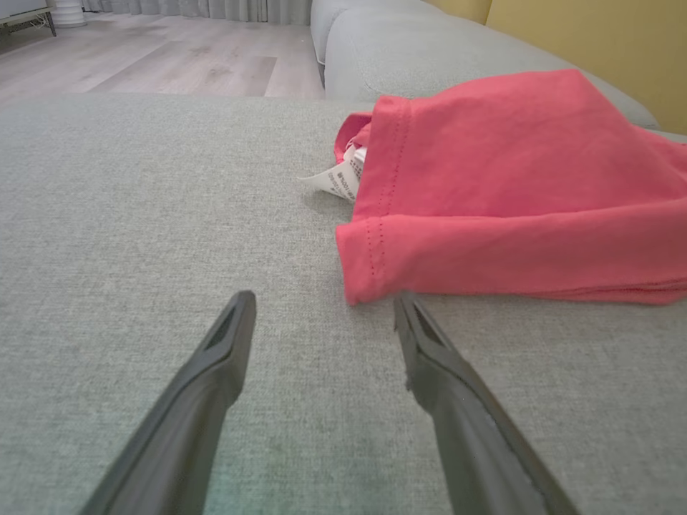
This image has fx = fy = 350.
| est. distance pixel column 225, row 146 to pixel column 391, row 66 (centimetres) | 48.6 |
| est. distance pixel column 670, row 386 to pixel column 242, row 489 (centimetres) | 16.7 |
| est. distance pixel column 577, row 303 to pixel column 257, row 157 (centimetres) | 20.0 |
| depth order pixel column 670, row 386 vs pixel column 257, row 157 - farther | pixel column 257, row 157 |
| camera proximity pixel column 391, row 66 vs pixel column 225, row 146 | pixel column 225, row 146 |
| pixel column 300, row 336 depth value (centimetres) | 13.7 |
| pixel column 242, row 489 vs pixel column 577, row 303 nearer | pixel column 242, row 489 |
